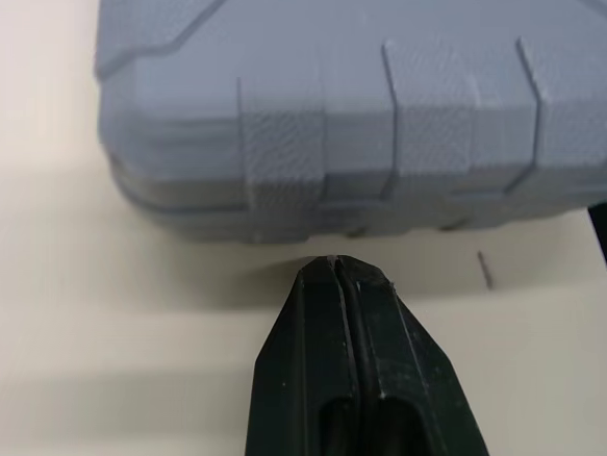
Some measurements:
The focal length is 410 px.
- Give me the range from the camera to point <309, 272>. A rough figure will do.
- 8 cm from the camera.
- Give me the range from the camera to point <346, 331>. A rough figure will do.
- 7 cm from the camera.
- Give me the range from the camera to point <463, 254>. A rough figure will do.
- 11 cm from the camera.
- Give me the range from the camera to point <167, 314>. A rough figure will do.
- 9 cm from the camera.
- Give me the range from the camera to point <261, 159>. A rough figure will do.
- 6 cm from the camera.
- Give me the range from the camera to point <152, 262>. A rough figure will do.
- 9 cm from the camera.
